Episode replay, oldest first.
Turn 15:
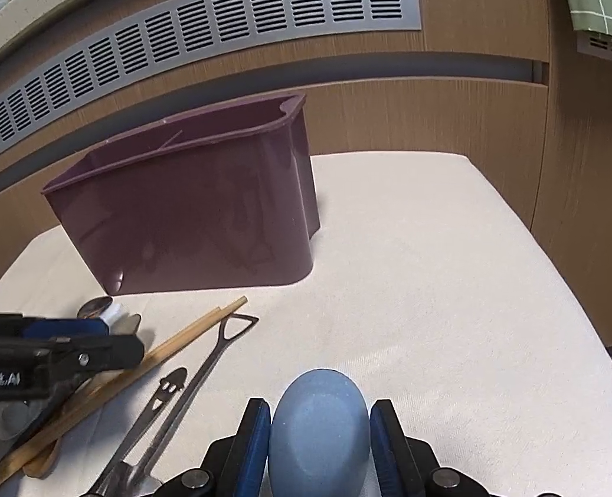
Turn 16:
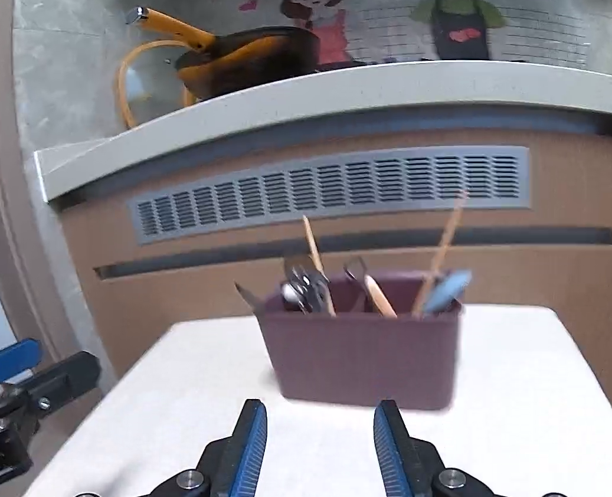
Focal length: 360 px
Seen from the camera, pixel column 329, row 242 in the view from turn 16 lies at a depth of 50.0 cm.
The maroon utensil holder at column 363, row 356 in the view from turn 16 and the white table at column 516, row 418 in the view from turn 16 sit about 15.5 cm from each other.
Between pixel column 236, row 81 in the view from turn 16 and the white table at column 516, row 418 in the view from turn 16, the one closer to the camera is the white table at column 516, row 418 in the view from turn 16.
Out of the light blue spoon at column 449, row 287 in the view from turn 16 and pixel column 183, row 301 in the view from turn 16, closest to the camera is the light blue spoon at column 449, row 287 in the view from turn 16.
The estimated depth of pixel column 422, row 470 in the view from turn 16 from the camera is 7.2 cm.
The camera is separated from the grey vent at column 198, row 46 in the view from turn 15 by 32.7 cm.
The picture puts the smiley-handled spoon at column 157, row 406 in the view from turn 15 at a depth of 16.9 cm.
